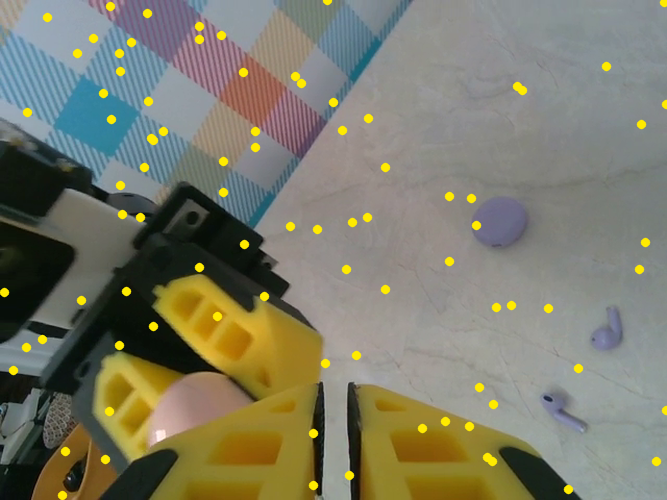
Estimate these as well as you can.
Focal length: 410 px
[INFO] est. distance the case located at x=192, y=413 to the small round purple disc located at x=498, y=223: 13.3in
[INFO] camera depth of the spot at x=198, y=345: 5.0in
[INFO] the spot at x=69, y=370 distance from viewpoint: 6.0in
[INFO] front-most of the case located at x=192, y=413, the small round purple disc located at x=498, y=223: The case
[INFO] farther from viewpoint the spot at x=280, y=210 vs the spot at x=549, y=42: The spot at x=280, y=210
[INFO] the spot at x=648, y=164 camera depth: 12.6in
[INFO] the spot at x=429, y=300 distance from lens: 16.3in
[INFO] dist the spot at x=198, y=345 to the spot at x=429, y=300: 12.6in
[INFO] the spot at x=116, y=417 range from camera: 5.1in
